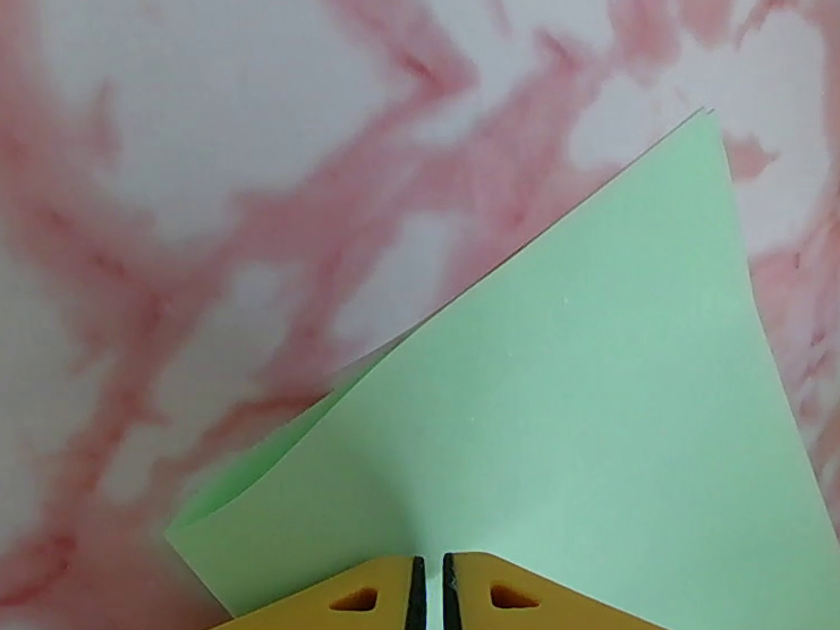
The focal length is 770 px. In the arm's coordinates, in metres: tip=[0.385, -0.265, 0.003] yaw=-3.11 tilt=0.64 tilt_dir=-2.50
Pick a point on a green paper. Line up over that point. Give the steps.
Green paper: pixel (588, 419)
Where the gripper would land: (388, 557)
Error right in the picture ≈ 0.033 m
Error up in the picture ≈ 0.012 m
Picture right, in the arm's axes = (cos(yaw), sin(yaw)) = (cos(-3.11), sin(-3.11)) = (-1.000, -0.032)
Picture up, in the arm's axes = (-sin(yaw), cos(yaw)) = (0.032, -1.000)
Move = error right × picture right + error up × picture up = 0.033 × (-1.000, -0.032) + 0.012 × (0.032, -1.000) = (-0.033, -0.013) m
New position = tip + move = (0.385, -0.265) + (-0.033, -0.013) = (0.352, -0.278) m
Length of the move = √((-0.033)² + (-0.013)²) = 0.035 m
Lined up to begin with (within 0.02 m)? 0.035 ≥ 0.02, so no
